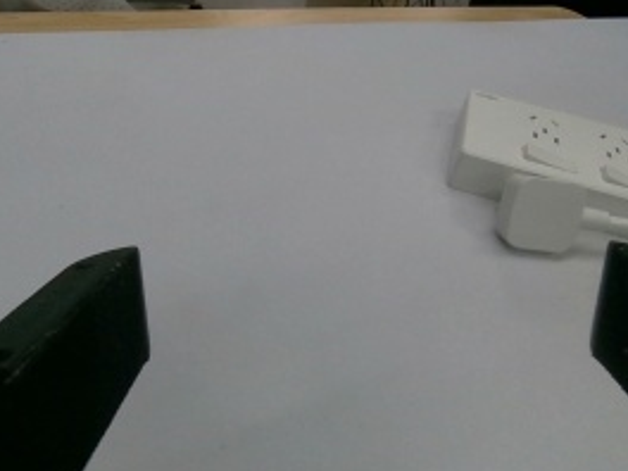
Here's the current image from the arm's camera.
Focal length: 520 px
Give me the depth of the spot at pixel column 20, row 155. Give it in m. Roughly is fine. 0.26 m
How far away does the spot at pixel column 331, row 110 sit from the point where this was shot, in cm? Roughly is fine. 34 cm
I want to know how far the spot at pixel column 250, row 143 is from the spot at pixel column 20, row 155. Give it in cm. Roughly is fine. 12 cm
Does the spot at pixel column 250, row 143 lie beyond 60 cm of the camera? no
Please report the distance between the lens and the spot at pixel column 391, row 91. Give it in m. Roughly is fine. 0.38 m
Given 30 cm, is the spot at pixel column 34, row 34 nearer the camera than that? no
